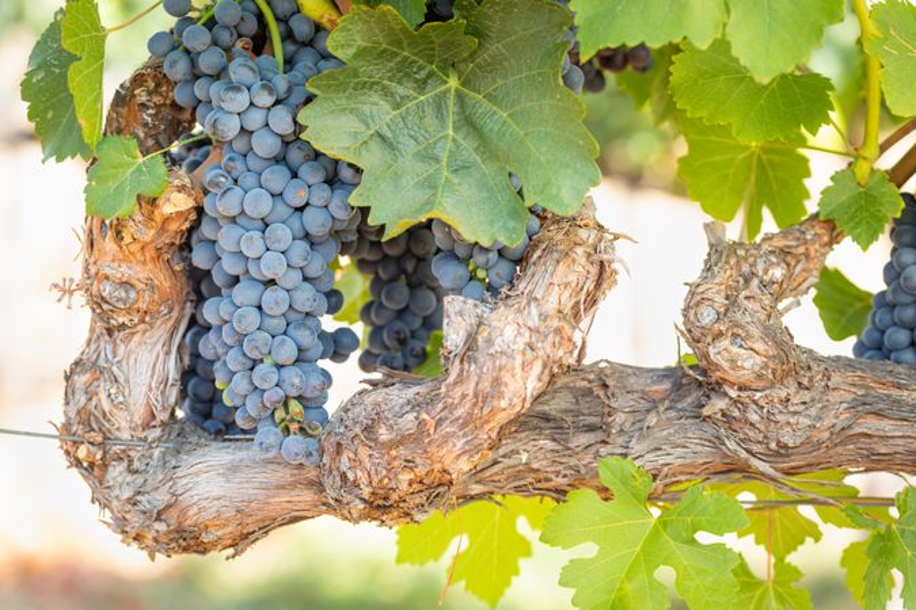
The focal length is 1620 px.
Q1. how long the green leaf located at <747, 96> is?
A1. My estimate is 8.6 cm.

